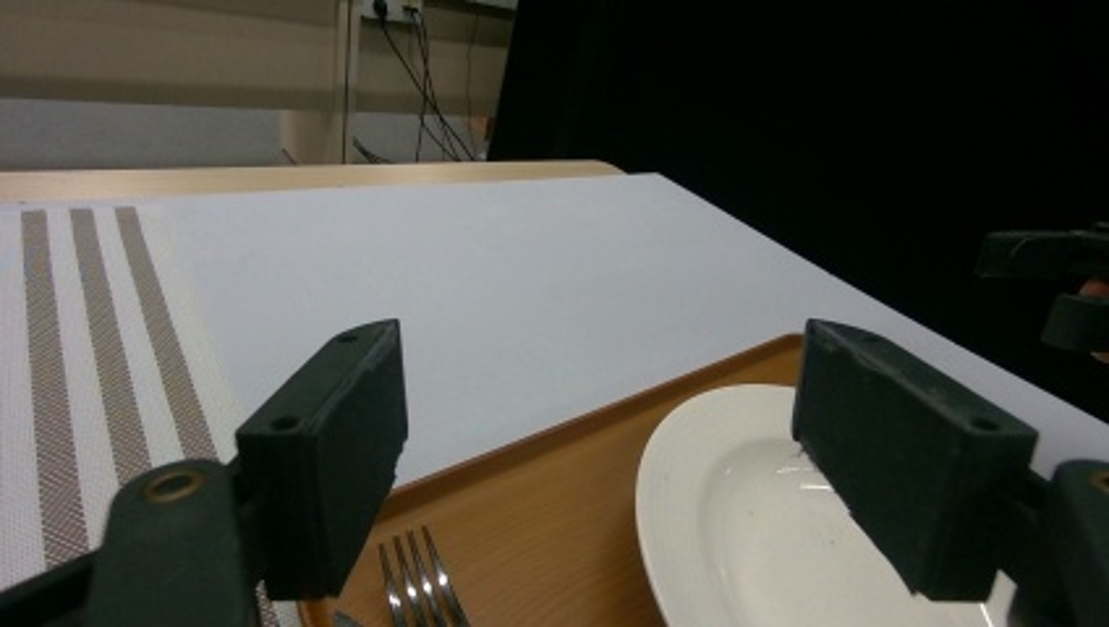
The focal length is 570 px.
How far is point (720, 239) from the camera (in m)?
0.593
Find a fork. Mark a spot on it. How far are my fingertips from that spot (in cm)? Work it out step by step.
Where the fingertips would meet: at (605, 346), depth: about 11.2 cm
Fork: at (417, 586), depth: about 20.5 cm
Forward = object depth - fingertip depth = 20.5 - 11.2 = 9.3 cm
Right of the fingertips: about -6.0 cm
Down from the fingertips: about 9.3 cm
Total distance = sqrt(forward^2 + right^2 + down^2) = sqrt(9.3^2 + (-6.0)^2 + 9.3^2) = 14.5 cm
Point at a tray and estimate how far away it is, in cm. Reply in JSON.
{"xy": [524, 510], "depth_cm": 24.5}
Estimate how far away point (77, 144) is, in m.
1.363
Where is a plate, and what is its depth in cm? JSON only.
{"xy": [765, 557], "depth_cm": 25.0}
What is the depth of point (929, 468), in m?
0.069
